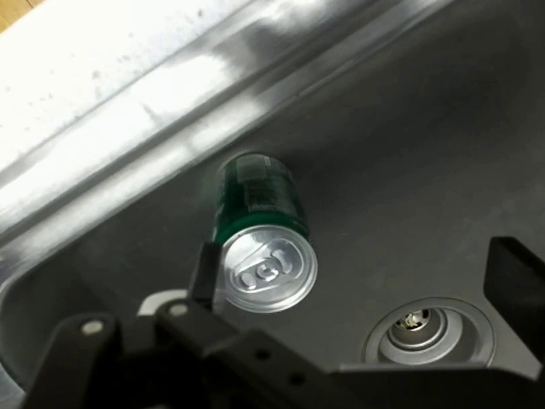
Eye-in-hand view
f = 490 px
If the camera rolled a half turn around its lens axis, which side of the image would the drain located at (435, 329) be on, left or right?
Left
Say someone nudges the drain straight toward the middle of the picture. Would it slide right or left?
Left
